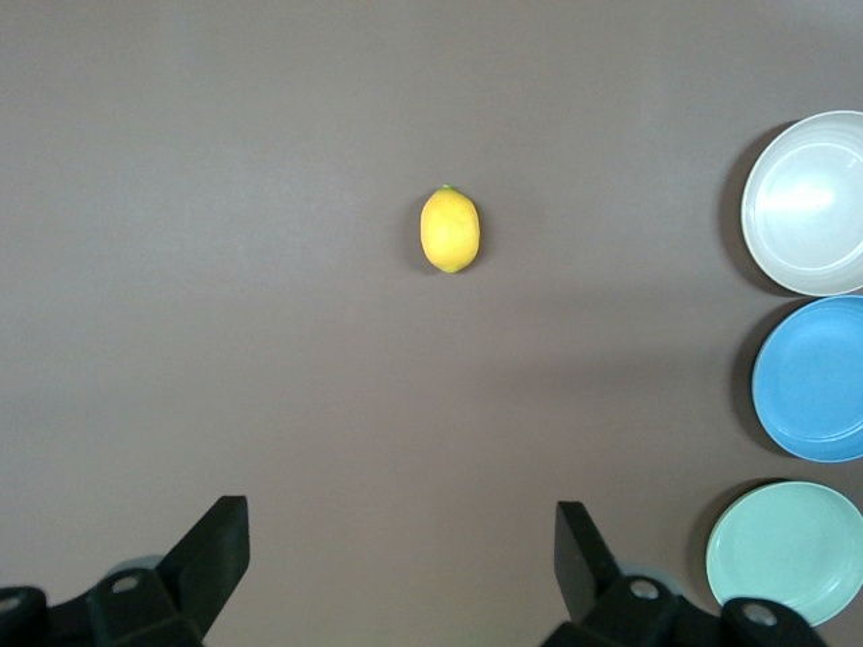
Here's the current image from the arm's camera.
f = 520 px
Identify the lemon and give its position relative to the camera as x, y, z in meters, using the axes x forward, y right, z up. (0.535, 0.013, 0.110)
